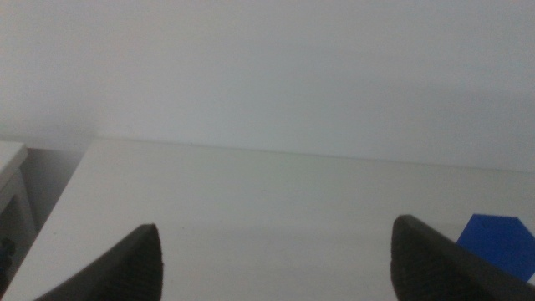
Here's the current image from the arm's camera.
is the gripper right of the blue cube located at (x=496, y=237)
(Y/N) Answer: N
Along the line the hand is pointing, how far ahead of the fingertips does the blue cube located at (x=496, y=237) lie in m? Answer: 0.206 m
